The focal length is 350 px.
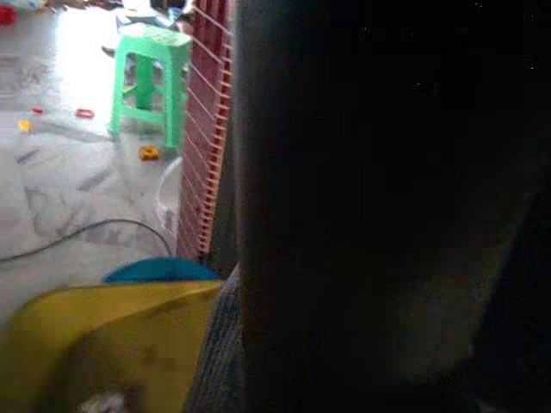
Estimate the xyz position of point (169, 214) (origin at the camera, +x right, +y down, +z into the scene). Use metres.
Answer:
(-0.310, 0.039, 1.039)

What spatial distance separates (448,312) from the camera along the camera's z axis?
65mm

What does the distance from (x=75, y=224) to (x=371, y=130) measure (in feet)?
3.739

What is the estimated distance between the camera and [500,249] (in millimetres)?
58

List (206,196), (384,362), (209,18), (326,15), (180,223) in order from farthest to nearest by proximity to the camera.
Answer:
(180,223) > (206,196) > (209,18) > (384,362) > (326,15)

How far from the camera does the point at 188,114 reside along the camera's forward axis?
69.7 cm

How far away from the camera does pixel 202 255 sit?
2.523ft

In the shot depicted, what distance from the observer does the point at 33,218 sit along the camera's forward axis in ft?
3.300

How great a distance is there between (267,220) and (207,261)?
0.731m

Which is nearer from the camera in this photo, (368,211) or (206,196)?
(368,211)

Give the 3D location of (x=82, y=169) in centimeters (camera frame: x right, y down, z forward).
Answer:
(-66.9, -11.4, 121.7)

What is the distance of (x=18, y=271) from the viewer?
0.871 metres

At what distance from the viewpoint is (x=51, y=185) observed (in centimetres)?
112.4

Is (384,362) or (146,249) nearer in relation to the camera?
(384,362)

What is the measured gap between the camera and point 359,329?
63 mm

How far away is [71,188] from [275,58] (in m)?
1.265

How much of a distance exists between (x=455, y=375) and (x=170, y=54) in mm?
1372

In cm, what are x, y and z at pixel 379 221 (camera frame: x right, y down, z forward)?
(1.7, 0.3, 5.5)

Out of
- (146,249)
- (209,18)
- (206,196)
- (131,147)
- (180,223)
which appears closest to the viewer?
(209,18)

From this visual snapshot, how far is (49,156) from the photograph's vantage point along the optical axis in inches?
48.70

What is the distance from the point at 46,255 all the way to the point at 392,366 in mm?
1062

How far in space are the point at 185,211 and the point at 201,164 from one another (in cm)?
16.8
